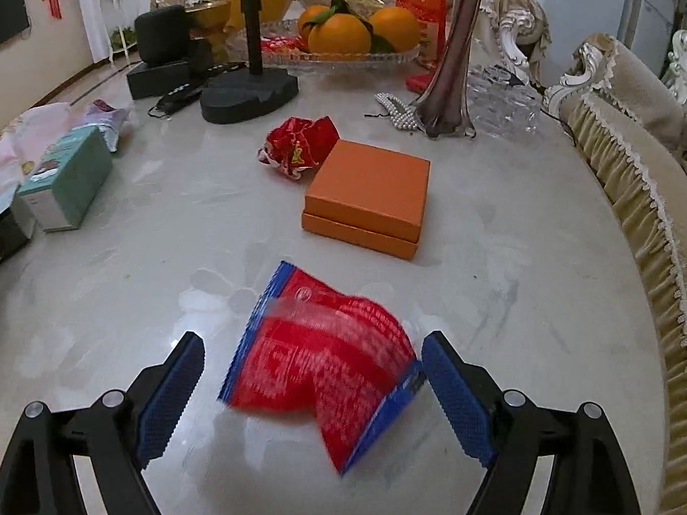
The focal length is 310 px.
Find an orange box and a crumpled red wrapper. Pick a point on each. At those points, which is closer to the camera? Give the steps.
Orange box: pixel (371, 197), depth ≈ 17.5 cm
Crumpled red wrapper: pixel (301, 146), depth ≈ 20.6 cm
Compare the depths: 17.5 < 20.6
Closer to the camera: orange box
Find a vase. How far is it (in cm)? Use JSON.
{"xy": [452, 70], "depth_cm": 23.9}
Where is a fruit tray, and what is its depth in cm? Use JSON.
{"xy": [348, 61], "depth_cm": 31.2}
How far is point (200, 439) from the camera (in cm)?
11.7
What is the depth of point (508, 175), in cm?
24.3
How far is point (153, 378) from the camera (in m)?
0.078
